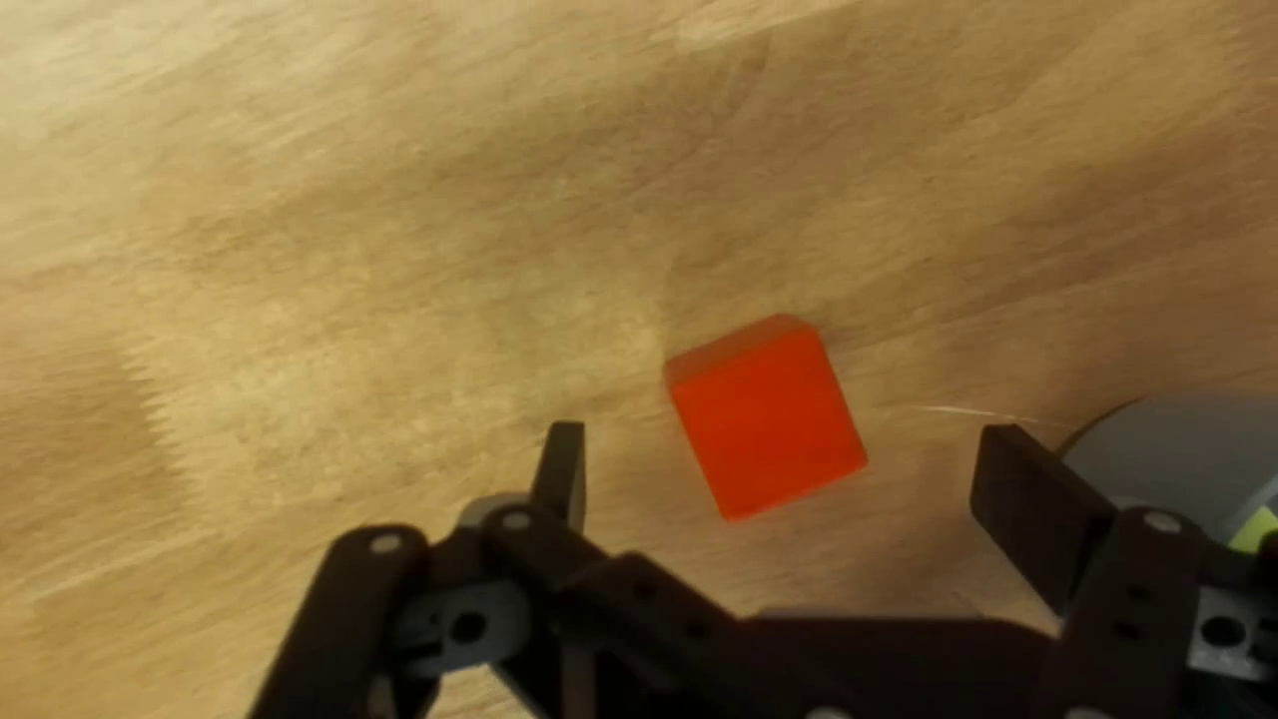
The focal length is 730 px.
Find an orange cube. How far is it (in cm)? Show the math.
Position in the image: (770, 428)
Edge pixels: (691, 445), (838, 384)
Size in pixels = sqrt((838 - 691)**2 + (445 - 384)**2) = 159 px
Physical size ~ 3.2 cm
Distance = focal length * physical size / size in pixels = 730 * 3.2 / 159 = 14.7 cm
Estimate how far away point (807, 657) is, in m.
0.08
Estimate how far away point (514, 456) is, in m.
0.18
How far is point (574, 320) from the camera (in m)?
0.17
